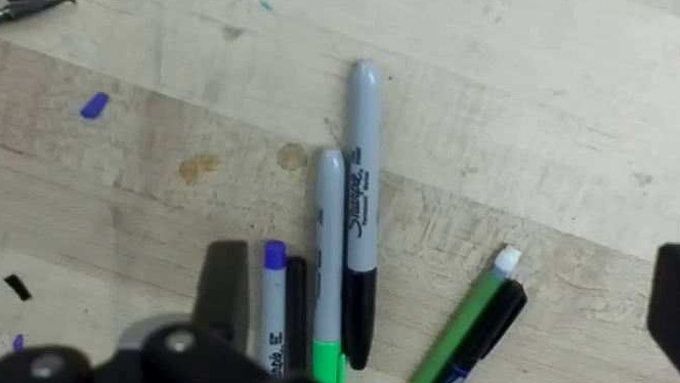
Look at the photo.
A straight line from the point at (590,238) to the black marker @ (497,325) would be 0.05 m long.
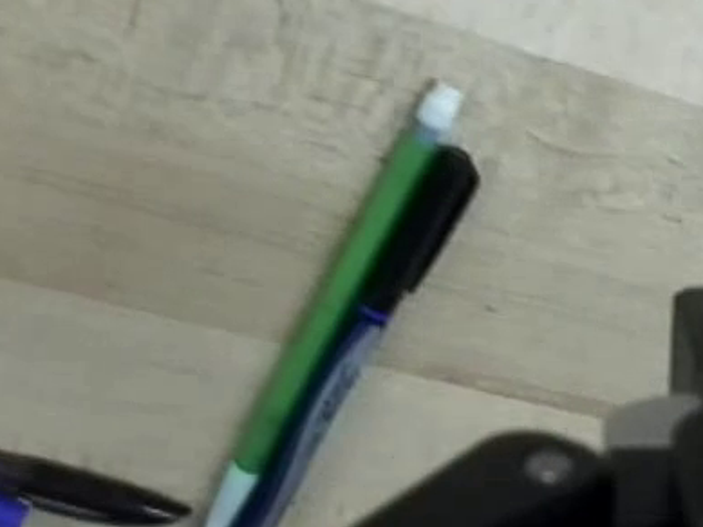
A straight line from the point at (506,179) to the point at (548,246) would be 0.02 m long.
